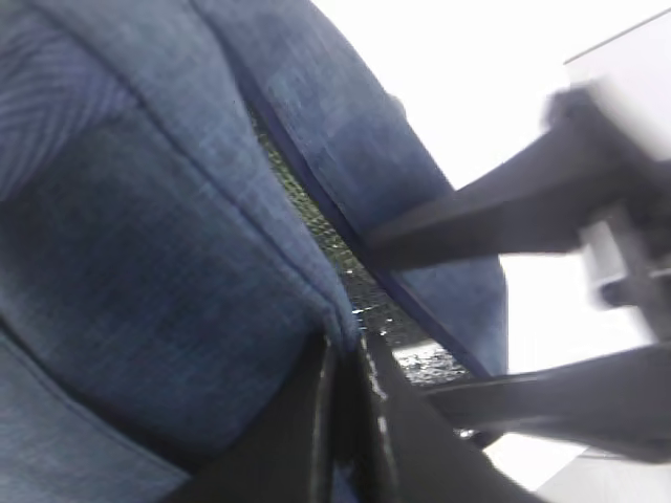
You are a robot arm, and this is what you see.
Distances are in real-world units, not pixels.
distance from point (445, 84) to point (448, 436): 48.3 cm.
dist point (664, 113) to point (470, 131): 45.1 cm.
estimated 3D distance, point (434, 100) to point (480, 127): 6.8 cm.
